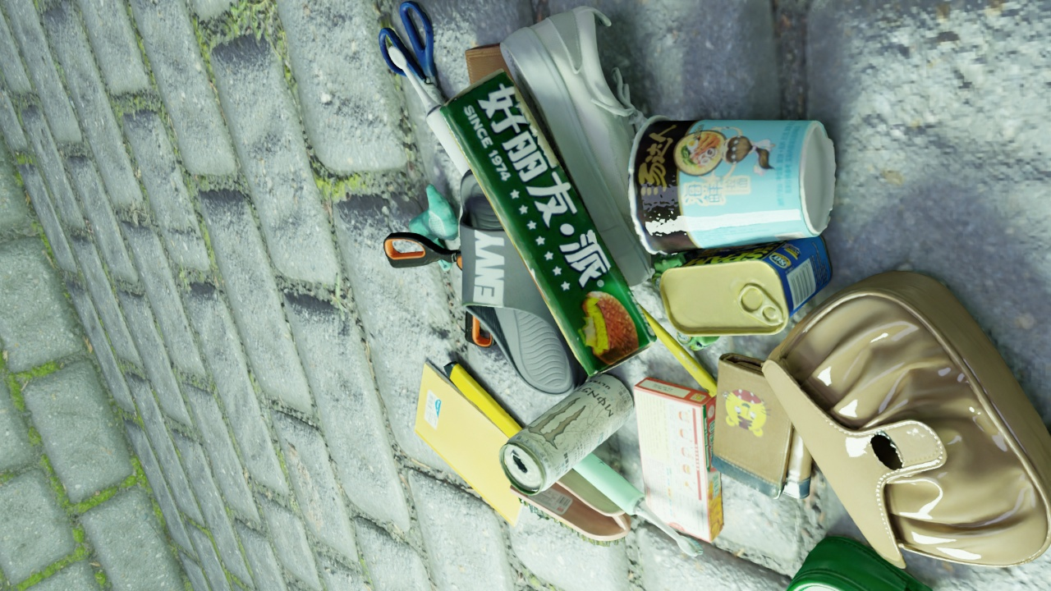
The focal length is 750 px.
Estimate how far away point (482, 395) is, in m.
0.93
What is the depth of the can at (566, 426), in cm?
73.8
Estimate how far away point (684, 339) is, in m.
0.62
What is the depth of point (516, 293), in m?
0.69
